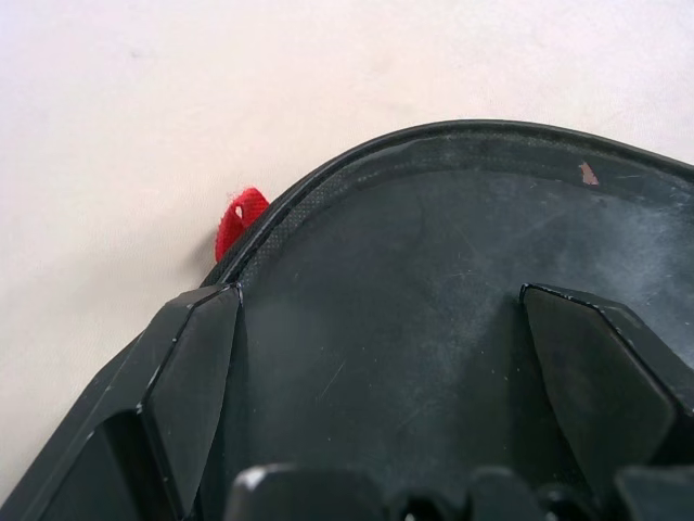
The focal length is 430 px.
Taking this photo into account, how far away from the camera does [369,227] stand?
0.114 metres

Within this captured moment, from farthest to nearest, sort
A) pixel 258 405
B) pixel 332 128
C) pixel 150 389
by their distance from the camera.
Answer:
pixel 332 128
pixel 258 405
pixel 150 389

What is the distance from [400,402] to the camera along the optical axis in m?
0.094

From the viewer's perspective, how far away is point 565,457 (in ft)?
0.290

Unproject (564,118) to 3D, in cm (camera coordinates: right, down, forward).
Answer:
(8.2, -5.4, 16.1)

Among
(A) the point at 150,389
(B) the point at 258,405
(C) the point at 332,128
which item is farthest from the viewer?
(C) the point at 332,128

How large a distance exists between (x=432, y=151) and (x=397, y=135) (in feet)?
0.038

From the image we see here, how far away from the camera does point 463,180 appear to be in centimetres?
12.4

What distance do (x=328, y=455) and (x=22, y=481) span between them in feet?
0.171

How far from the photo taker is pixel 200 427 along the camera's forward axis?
0.237 ft

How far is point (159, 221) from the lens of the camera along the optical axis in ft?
0.404

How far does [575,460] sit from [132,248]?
0.392ft

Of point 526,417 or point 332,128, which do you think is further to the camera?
point 332,128

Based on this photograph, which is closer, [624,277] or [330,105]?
[624,277]

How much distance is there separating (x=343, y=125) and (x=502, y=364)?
97mm

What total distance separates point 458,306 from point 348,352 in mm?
30

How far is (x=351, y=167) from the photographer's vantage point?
0.120m

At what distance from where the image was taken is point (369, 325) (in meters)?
0.102

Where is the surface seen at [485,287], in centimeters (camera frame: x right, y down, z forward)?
(3.5, 0.6, 10.9)

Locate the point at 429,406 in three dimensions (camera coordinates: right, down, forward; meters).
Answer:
(0.018, 0.032, 0.094)

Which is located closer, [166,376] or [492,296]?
[166,376]

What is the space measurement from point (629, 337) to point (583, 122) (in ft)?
0.398

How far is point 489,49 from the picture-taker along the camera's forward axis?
0.177 metres
